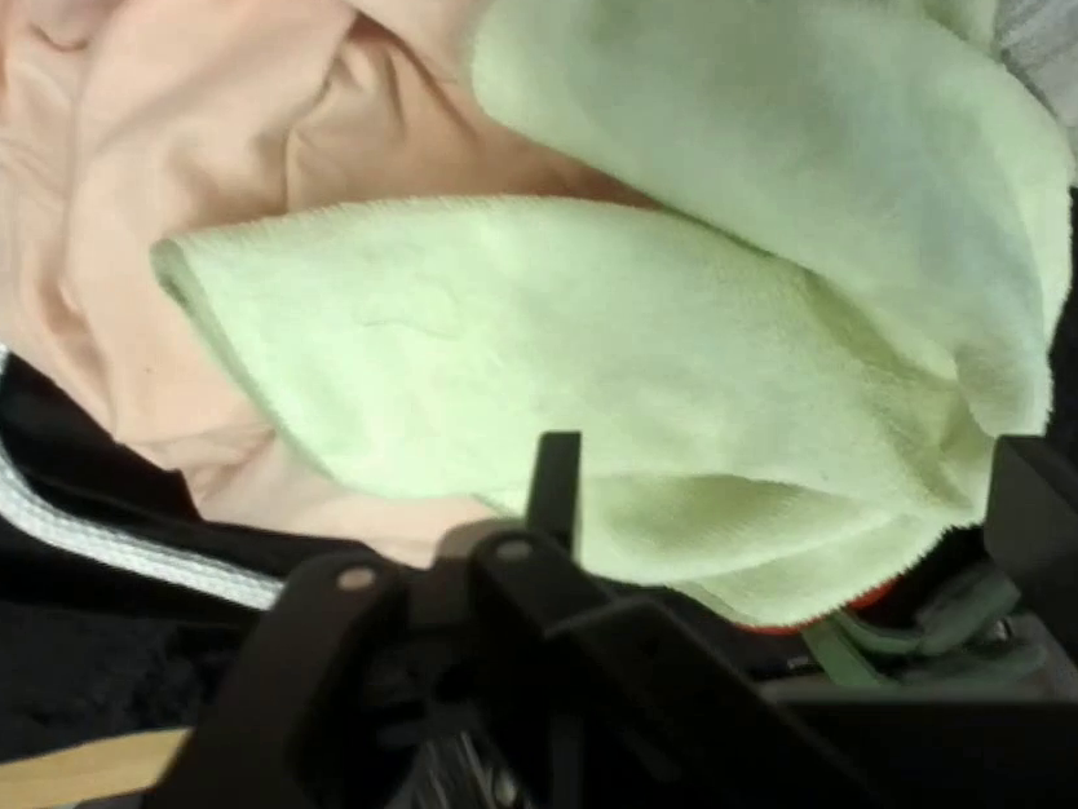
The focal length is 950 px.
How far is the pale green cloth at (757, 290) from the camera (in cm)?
25.1
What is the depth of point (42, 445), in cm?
34.8
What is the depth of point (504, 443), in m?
0.262
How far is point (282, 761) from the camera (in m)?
0.083
